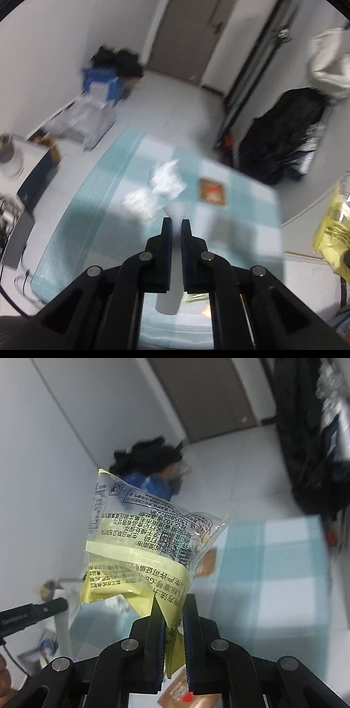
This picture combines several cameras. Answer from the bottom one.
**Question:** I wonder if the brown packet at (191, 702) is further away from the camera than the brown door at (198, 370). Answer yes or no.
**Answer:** No.

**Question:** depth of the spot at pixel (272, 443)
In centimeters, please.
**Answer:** 163.5

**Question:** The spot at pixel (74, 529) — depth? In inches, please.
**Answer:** 46.0

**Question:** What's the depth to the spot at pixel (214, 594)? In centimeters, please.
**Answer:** 31.8

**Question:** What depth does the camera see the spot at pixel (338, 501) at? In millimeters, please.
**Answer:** 407

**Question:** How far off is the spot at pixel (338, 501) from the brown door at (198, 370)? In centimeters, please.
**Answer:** 219.3

